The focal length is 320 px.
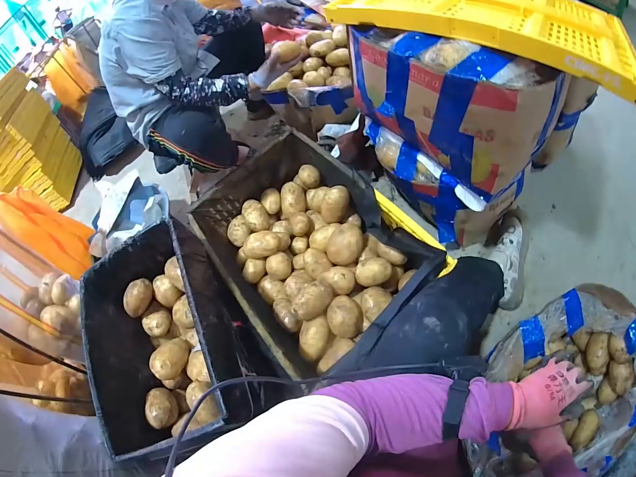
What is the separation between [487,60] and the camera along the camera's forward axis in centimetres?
38.3

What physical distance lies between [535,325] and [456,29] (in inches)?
20.49

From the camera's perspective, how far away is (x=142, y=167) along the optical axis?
1.396m

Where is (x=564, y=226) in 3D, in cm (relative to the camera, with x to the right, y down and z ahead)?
(77.1, -3.3, 78.3)

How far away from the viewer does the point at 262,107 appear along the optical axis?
4.202 feet

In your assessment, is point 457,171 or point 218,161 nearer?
point 457,171

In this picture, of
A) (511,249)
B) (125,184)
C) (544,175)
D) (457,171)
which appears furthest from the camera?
(125,184)

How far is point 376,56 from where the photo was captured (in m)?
0.490

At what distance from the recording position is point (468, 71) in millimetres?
391

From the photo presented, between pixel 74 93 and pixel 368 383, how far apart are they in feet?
7.475

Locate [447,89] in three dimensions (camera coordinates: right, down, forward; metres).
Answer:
(0.199, -0.225, 0.423)

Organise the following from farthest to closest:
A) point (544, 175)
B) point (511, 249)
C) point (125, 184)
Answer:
1. point (125, 184)
2. point (544, 175)
3. point (511, 249)

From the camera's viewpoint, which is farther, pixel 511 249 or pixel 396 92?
pixel 511 249

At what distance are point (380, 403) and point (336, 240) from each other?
0.493 m

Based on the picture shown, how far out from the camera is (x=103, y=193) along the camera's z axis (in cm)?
96.1

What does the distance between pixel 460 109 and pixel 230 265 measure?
0.661m

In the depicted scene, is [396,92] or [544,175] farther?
[544,175]

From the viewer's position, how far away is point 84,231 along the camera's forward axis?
947 millimetres

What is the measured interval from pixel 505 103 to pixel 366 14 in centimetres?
29.9

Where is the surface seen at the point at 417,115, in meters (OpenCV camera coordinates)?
(0.181, -0.219, 0.526)

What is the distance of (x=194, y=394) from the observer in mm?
583

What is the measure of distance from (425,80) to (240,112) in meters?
1.096

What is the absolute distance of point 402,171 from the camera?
0.700 metres
